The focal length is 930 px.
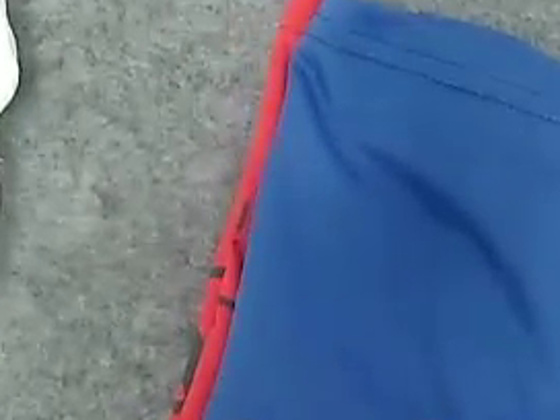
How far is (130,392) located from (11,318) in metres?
0.04

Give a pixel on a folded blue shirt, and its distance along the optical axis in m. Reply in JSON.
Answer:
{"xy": [474, 283], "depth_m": 0.301}

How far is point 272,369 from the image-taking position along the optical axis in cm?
28.9

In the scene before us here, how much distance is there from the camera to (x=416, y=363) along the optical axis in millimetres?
294

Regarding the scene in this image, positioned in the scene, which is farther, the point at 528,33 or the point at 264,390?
the point at 528,33

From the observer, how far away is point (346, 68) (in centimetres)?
31.1

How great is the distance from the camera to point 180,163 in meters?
0.33

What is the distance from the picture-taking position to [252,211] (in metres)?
0.31

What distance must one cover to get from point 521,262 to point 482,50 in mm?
72

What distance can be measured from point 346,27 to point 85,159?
0.10m

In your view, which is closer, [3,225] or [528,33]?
[3,225]

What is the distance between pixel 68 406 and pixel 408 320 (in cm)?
11.4

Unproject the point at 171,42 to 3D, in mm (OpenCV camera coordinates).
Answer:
(-38, -59, 342)

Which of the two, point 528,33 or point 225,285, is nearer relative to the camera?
point 225,285

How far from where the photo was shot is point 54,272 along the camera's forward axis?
31.3 centimetres

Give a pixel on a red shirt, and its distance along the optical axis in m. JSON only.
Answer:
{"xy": [268, 122], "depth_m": 0.315}

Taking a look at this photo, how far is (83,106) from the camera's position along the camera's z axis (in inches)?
12.95

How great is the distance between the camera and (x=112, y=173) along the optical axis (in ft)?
1.06

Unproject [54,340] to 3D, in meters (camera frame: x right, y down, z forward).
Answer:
(-0.074, 0.043, 0.307)
